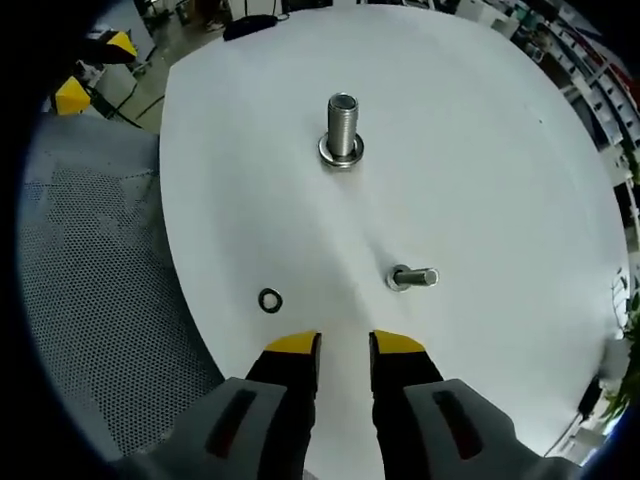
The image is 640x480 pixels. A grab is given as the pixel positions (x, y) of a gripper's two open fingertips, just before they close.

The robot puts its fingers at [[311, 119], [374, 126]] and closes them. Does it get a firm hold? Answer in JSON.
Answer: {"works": true}

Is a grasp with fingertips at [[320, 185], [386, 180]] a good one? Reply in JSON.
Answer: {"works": false, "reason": "misses"}

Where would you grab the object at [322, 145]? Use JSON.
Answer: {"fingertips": [[311, 131], [371, 133]]}

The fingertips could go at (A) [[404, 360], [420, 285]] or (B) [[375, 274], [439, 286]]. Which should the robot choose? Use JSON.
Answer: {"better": "B", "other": "finger_hits_object"}

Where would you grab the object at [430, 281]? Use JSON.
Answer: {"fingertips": [[407, 254], [414, 299]]}

